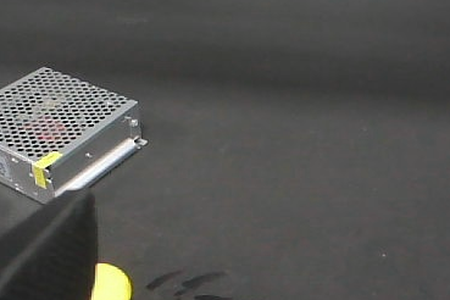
The TCP must translate sideways to align with the yellow button, by 8 centimeters to the left.
Relative to the camera, the yellow button sits at a depth of 30 centimeters.
In the end effector frame, the vertical misalignment between the approach axis and the yellow button is 13 centimeters down.
